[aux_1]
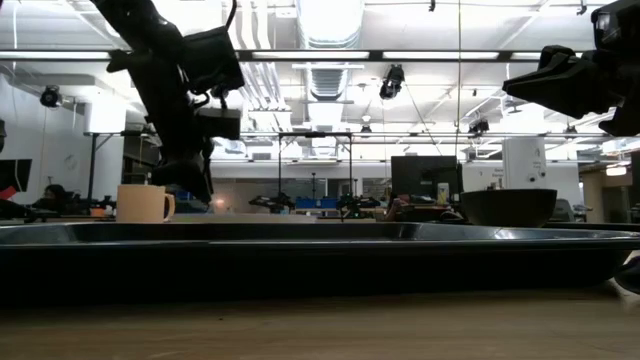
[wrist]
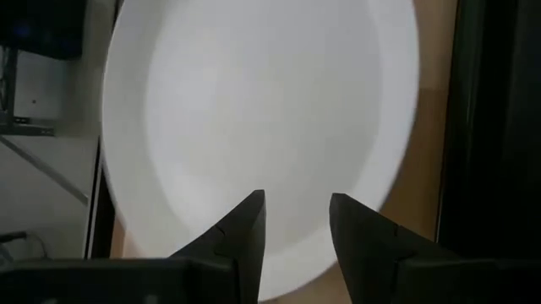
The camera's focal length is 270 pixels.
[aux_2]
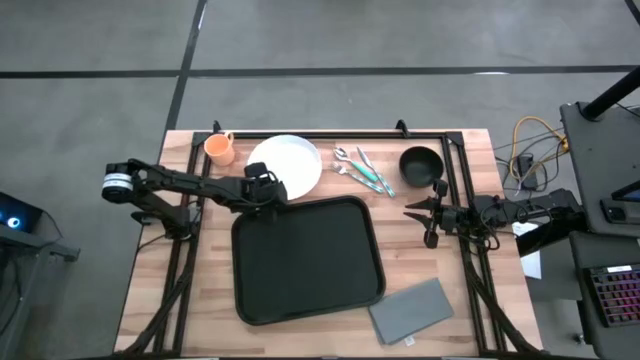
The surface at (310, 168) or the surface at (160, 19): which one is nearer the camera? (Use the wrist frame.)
surface at (310, 168)

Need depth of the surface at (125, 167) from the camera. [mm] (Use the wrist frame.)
262

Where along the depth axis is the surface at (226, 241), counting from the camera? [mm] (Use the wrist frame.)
66

